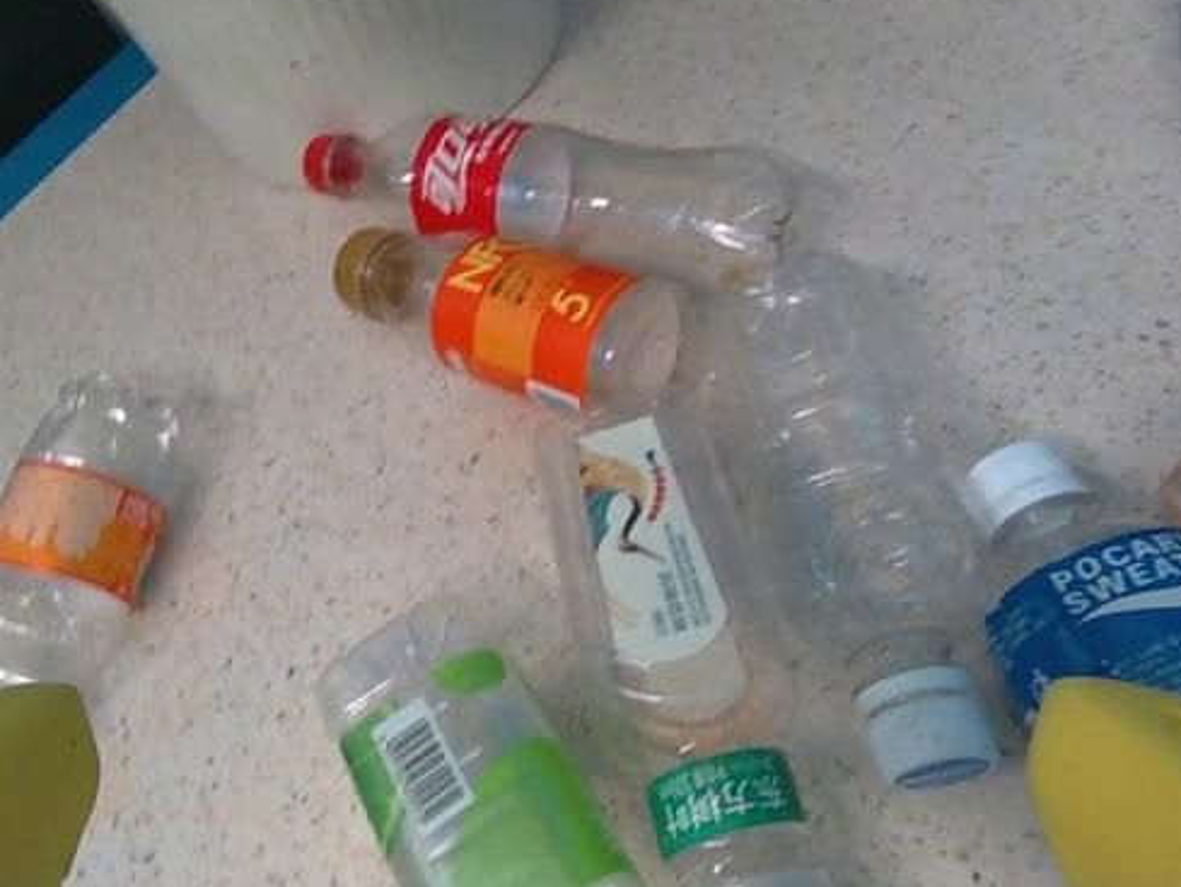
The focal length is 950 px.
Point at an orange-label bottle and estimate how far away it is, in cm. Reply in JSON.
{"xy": [542, 325], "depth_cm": 33.1}
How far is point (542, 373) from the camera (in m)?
0.334
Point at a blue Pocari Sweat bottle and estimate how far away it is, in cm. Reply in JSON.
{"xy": [1109, 615], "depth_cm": 22.4}
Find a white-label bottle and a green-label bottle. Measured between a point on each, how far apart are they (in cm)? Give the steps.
White-label bottle: at (650, 552), depth: about 26.9 cm
Green-label bottle: at (472, 808), depth: about 24.1 cm
Difference in the image plane: about 7.8 cm
Depth difference = 26.9 - 24.1 = 2.8 cm
Distance = sqrt(difference in the image plane^2 + depth difference^2) = sqrt(7.8^2 + 2.8^2) = 8.3 cm
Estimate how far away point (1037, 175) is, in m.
0.385
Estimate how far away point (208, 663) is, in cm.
35.5
